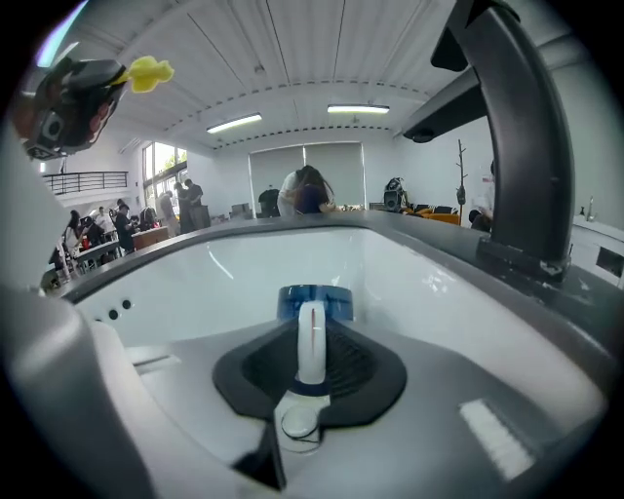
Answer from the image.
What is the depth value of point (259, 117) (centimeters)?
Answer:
Depth: 218.8 cm.
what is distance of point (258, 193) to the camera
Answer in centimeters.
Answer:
That's 444.7 cm.
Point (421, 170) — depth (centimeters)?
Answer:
Point (421, 170) sits about 285.1 cm away.
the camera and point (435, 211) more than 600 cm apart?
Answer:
No
